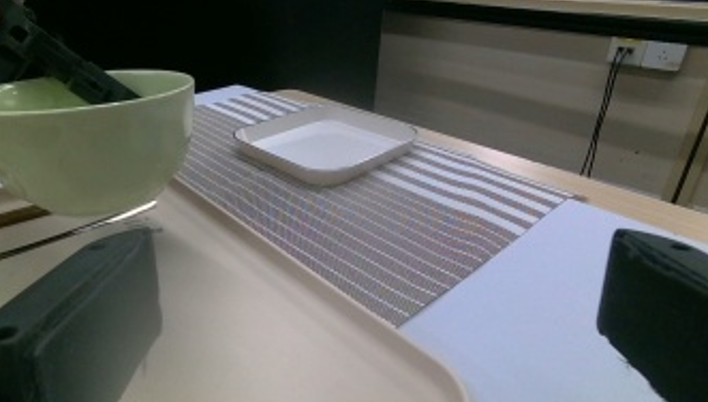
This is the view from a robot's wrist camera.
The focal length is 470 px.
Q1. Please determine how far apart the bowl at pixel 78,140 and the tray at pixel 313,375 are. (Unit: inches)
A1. approx. 6.3 inches

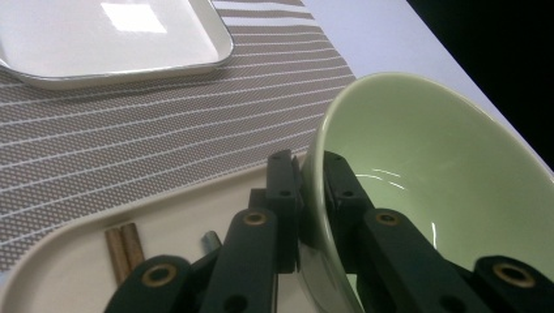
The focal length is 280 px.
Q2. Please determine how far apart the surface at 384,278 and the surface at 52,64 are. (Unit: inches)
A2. approx. 8.5 inches

